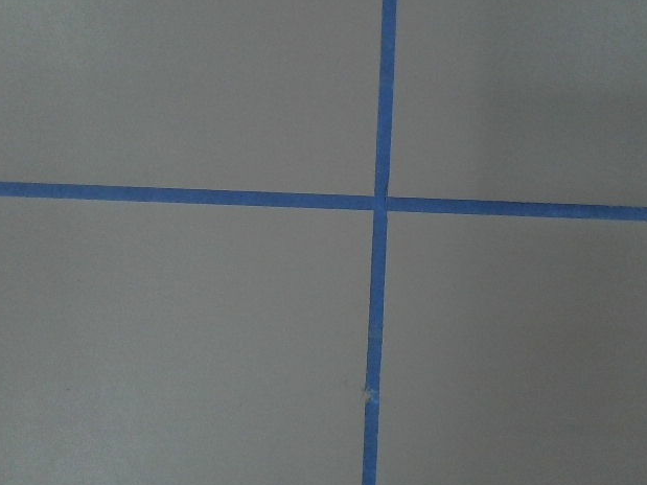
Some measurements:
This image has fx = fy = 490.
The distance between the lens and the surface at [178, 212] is 33.9 cm.
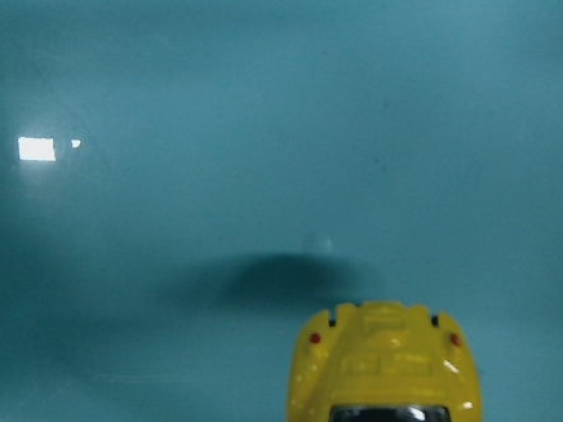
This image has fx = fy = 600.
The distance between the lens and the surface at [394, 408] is 11.7 cm.
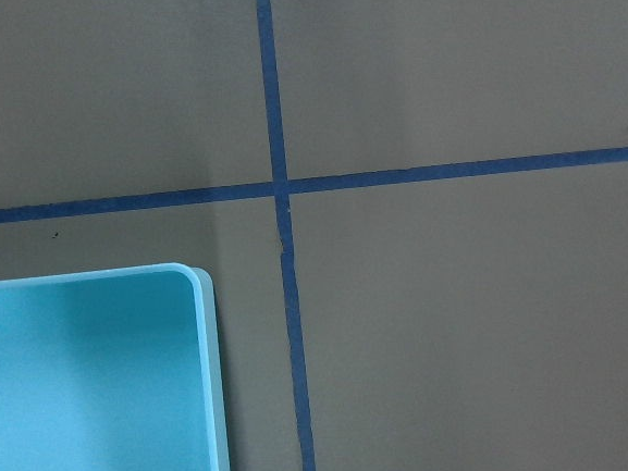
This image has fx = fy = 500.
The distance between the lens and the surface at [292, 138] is 35.6 cm.
